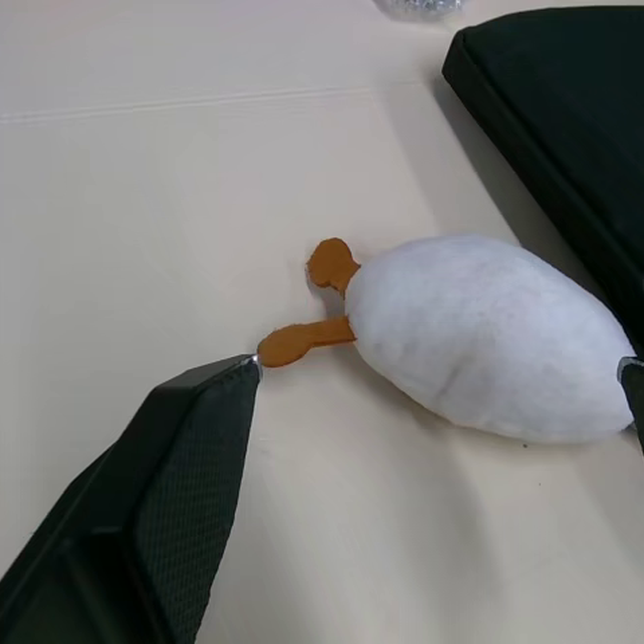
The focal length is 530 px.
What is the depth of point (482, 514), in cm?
15.3
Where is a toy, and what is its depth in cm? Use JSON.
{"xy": [485, 337], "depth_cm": 14.9}
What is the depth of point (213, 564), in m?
0.08
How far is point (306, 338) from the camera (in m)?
0.17
